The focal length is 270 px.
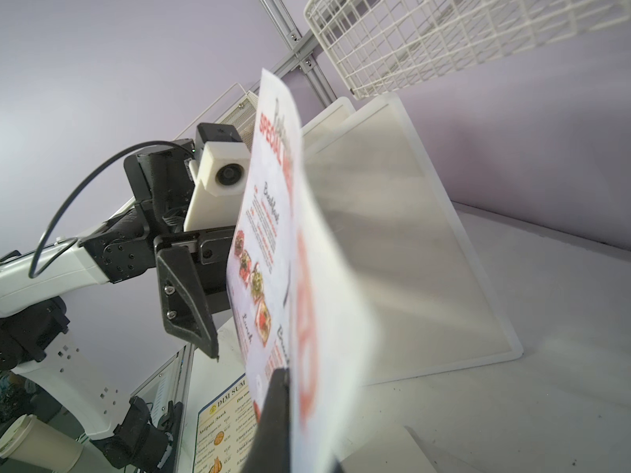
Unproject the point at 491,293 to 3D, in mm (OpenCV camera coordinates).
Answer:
(184, 56, 304)

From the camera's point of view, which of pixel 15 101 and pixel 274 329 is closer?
pixel 274 329

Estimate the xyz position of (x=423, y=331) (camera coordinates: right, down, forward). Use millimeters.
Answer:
(130, 108, 343)

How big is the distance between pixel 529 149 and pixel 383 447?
0.389 metres

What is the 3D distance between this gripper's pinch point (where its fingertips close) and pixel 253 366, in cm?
5.3

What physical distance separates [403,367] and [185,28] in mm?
755

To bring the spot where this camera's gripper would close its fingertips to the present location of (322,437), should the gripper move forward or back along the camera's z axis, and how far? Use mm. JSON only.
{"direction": "back", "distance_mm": 35}

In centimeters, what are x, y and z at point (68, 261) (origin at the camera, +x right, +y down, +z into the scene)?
(-28.2, 2.7, 27.5)

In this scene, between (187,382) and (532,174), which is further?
(187,382)

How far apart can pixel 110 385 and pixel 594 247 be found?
0.754 m

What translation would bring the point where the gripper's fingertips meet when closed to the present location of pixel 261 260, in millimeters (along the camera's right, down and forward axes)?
(-17, -38, 30)

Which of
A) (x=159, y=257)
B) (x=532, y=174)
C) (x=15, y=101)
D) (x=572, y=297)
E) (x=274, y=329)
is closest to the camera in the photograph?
(x=274, y=329)

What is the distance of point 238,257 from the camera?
0.159m

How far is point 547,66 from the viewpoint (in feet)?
0.948

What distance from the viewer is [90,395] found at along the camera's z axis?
1.341 ft

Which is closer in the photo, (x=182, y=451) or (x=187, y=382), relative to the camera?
(x=182, y=451)

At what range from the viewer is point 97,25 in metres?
0.513

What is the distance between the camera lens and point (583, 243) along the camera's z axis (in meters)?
0.375

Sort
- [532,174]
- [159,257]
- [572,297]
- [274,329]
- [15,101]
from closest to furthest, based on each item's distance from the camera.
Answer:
[274,329], [159,257], [572,297], [532,174], [15,101]

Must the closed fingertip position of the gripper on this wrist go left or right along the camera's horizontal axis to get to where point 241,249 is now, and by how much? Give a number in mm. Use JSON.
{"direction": "left", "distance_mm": 35}

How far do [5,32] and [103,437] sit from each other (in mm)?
768

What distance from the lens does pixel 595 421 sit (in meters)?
0.263

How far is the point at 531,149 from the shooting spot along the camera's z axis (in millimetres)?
364

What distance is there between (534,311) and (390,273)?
178mm

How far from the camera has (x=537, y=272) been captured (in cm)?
37.6

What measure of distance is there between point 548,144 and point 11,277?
663 millimetres

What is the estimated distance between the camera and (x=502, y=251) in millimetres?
425
